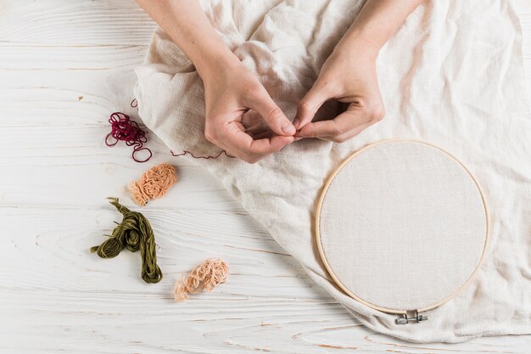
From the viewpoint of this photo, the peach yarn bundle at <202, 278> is 0.896 m away.
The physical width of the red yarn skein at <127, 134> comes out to 0.046 m.
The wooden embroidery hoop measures 0.211 m across.
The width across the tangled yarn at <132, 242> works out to 0.072 m.
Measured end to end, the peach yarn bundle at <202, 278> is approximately 0.075 m.
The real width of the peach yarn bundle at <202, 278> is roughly 0.034 m.
